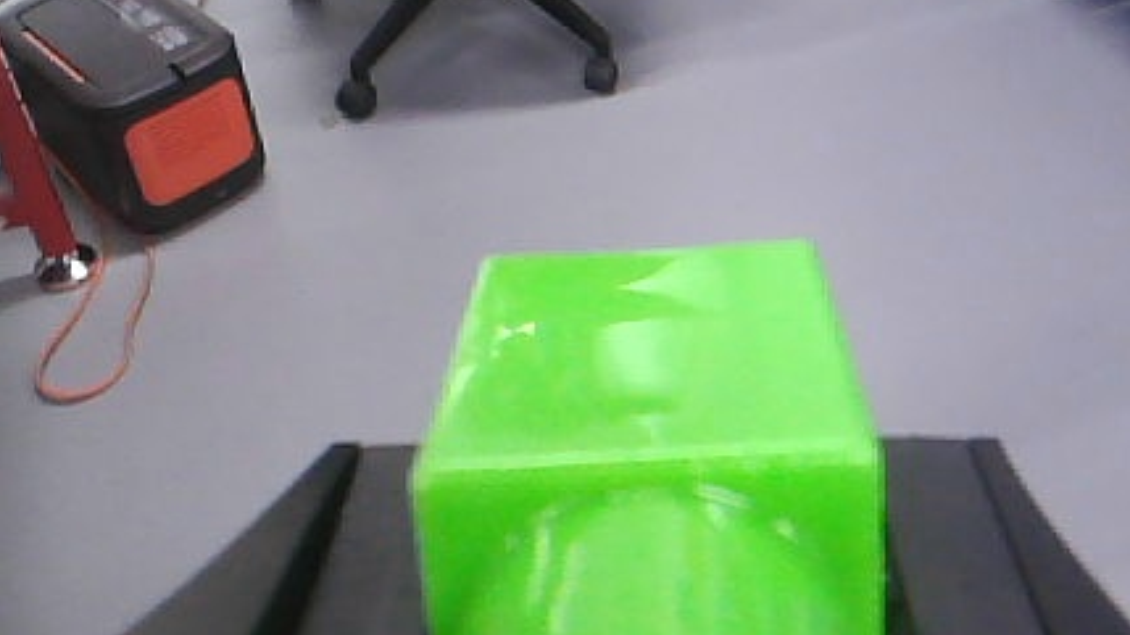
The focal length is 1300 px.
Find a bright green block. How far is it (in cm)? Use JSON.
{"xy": [651, 465], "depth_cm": 9.1}
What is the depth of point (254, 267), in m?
1.714
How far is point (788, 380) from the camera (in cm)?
9.9
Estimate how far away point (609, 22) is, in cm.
211.4
